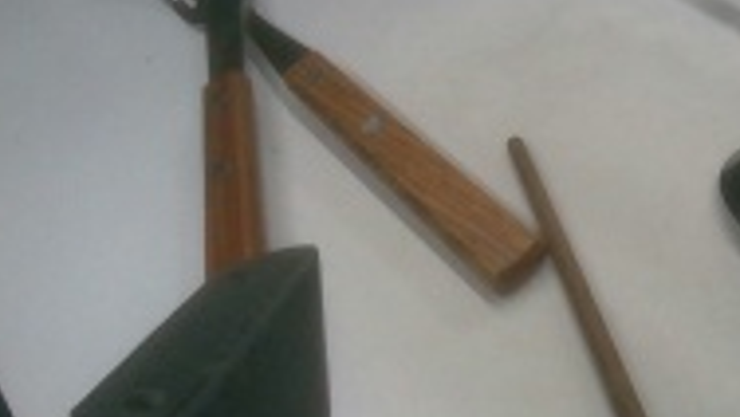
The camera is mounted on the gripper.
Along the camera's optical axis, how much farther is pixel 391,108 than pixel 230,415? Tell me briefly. Roughly 0.178 m.
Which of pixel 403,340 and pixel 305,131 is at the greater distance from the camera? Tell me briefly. Pixel 305,131, by depth.
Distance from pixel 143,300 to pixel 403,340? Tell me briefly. The distance is about 0.072 m.
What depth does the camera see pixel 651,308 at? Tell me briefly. Pixel 651,308 sits about 0.191 m away.
